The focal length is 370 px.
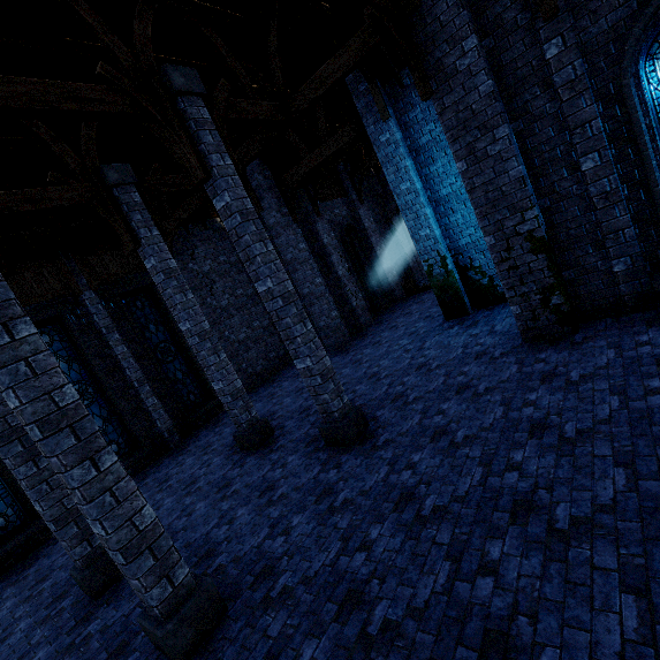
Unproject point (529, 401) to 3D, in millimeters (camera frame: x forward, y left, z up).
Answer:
(5911, -3163, -1145)

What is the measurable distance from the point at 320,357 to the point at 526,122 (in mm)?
5729

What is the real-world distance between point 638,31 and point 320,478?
846cm

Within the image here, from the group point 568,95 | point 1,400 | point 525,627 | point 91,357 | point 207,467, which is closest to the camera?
point 525,627

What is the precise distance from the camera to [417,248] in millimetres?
11707

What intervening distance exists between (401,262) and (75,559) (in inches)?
748

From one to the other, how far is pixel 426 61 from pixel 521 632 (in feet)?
27.5

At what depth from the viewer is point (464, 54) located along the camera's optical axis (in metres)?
6.59

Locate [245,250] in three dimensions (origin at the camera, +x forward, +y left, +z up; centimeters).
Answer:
(665, 152, 142)

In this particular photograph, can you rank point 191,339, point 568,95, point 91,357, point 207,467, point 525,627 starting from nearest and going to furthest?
point 525,627
point 568,95
point 191,339
point 207,467
point 91,357

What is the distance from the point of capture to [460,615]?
327 centimetres

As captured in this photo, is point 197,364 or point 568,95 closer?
point 568,95

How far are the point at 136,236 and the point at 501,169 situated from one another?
7.68 meters

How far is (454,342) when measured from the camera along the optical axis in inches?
393

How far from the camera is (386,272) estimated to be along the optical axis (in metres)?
19.1

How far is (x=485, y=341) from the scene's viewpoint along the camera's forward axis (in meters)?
9.05

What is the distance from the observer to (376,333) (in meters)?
15.0

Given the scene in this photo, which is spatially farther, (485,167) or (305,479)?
(485,167)

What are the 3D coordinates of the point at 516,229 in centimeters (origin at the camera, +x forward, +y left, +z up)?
(720, -357, 191)

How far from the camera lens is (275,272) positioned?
6734 millimetres

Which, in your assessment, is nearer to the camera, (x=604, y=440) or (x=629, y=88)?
(x=604, y=440)

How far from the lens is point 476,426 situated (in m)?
5.89

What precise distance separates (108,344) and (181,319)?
4.66m
